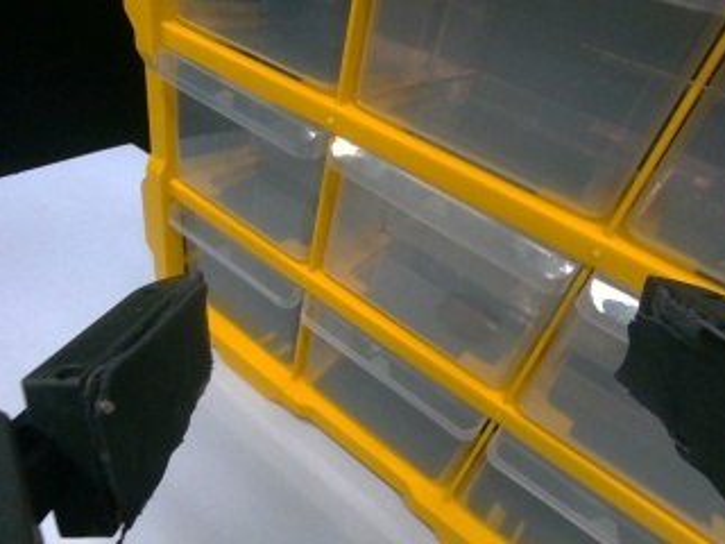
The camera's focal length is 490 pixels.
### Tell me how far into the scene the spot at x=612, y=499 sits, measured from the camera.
Its depth is about 8.2 in.

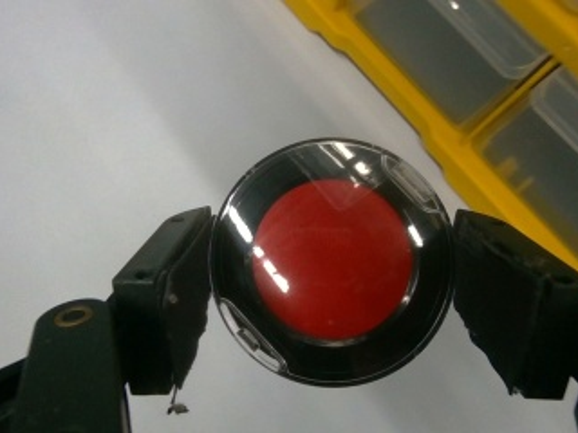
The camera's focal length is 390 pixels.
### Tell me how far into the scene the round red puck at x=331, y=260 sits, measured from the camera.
Its depth is about 3.3 in.

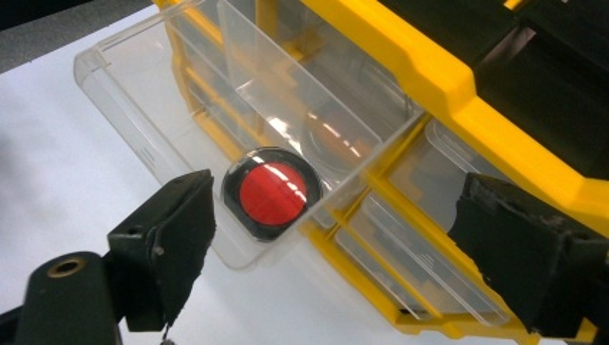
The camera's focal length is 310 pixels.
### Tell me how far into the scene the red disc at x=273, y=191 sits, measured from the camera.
Its depth is about 7.5 in.

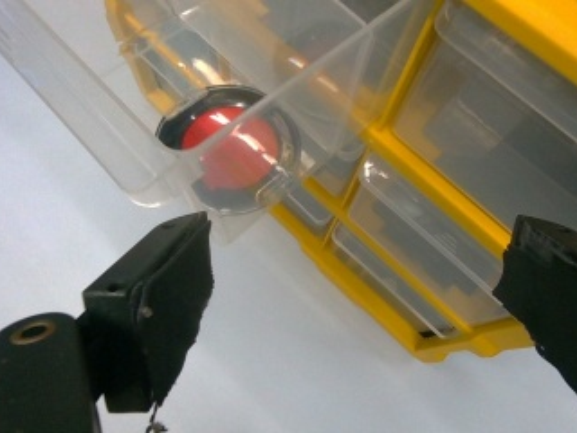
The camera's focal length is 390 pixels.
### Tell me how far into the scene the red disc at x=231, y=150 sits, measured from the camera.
Its depth is about 3.9 in.

